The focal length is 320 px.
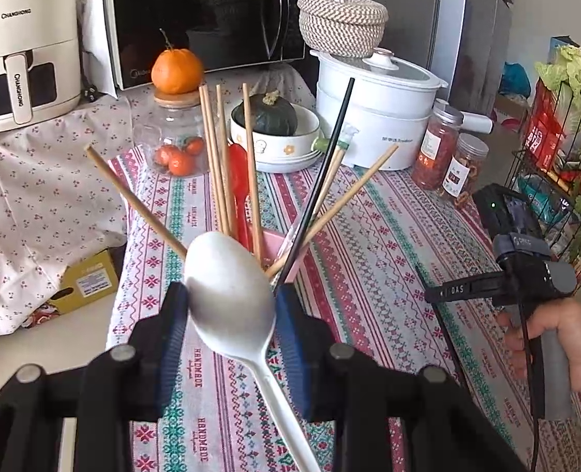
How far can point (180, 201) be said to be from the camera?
1.404 ft

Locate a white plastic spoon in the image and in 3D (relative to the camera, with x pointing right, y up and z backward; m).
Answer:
(231, 295), at (-0.022, -0.023, -0.120)

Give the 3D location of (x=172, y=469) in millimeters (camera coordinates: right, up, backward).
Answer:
(-81, -189, -191)

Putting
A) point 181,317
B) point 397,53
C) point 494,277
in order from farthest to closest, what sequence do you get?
point 397,53 > point 494,277 > point 181,317

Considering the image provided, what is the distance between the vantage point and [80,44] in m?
0.430

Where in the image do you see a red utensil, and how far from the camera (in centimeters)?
(238, 193), 26.5 centimeters

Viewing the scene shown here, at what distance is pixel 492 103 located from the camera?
1.149 m

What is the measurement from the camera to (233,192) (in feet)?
0.861

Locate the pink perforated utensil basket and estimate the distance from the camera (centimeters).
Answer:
(274,249), 27.4 centimeters

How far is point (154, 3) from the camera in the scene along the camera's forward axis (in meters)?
0.381

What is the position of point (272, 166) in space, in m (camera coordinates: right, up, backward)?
(-0.027, 0.106, -0.481)

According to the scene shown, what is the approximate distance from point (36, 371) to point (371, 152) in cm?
53.0

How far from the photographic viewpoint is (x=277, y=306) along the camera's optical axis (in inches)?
4.71

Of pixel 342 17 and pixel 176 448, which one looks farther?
pixel 342 17

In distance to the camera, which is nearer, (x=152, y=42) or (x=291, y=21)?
(x=152, y=42)

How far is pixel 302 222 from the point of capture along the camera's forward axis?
23.7 cm

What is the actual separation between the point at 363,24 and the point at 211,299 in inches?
20.15

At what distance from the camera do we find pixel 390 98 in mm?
442

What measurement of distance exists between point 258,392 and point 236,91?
60.8 centimetres

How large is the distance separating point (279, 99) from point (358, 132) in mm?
141
